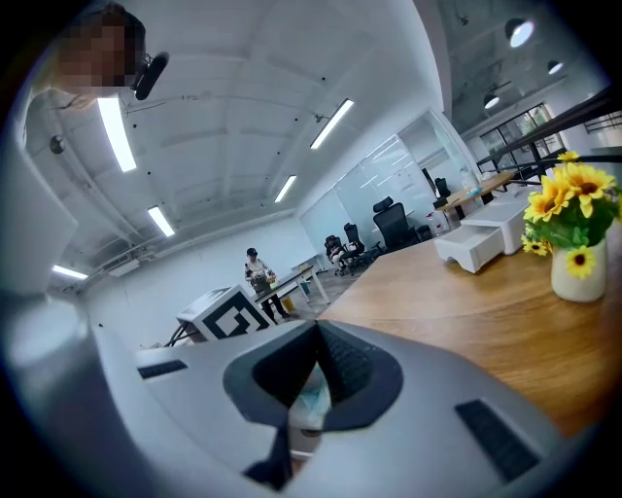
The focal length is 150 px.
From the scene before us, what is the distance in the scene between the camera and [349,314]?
0.438 metres

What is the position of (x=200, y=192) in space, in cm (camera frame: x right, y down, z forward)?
(-304.1, -148.1, 323.6)

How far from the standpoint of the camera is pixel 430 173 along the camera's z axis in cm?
426.2

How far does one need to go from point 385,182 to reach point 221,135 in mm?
3722

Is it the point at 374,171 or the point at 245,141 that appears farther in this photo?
the point at 374,171

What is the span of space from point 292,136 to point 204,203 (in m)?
3.108

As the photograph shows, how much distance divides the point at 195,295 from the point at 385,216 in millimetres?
5037

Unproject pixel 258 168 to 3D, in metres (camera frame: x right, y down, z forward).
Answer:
(-1.606, -2.251, 3.773)

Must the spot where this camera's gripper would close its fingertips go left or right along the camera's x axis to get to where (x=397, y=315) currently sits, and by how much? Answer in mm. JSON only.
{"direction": "right", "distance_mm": 207}

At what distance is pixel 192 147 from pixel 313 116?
259.0 centimetres

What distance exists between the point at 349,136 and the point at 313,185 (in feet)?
6.375

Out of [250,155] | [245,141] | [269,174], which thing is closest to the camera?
[245,141]

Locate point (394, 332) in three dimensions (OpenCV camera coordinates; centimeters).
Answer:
(17.0, 18.0, 26.4)

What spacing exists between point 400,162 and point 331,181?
2.035 m

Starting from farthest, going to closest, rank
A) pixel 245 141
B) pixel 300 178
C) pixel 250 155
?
pixel 300 178 → pixel 250 155 → pixel 245 141

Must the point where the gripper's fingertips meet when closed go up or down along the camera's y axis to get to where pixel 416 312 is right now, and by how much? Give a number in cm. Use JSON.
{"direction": "down", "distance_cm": 9.4}

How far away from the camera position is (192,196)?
125.36 inches

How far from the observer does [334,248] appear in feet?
13.710

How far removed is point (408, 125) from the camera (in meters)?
2.306

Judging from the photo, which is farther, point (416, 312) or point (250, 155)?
point (250, 155)

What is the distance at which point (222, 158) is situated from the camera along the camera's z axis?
9.034 ft

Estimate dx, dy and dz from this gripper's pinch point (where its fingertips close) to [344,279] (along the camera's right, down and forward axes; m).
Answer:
(0.760, 0.748, 3.444)

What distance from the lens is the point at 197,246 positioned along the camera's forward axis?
3749 millimetres

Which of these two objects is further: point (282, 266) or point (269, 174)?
point (282, 266)

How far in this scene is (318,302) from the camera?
2.904m

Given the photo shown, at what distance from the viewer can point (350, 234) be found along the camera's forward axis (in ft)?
12.013

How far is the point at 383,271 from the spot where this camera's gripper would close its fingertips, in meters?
0.613
